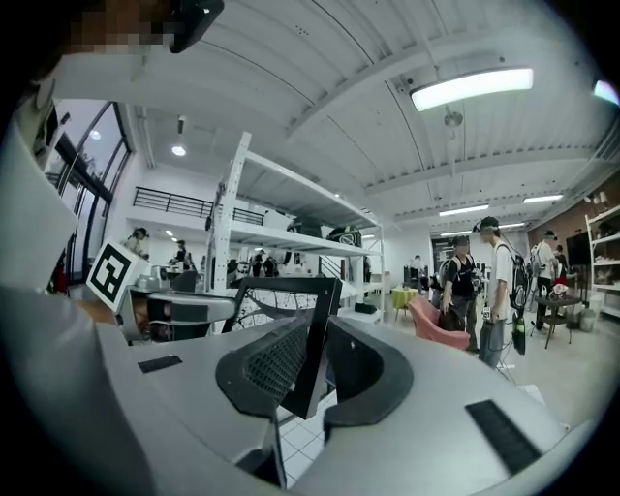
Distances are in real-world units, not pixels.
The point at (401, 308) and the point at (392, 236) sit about 11.1 ft from each other.
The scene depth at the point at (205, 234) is 20.3 ft.
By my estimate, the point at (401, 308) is 9.5 ft from the camera.
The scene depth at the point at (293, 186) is 3.6 ft.
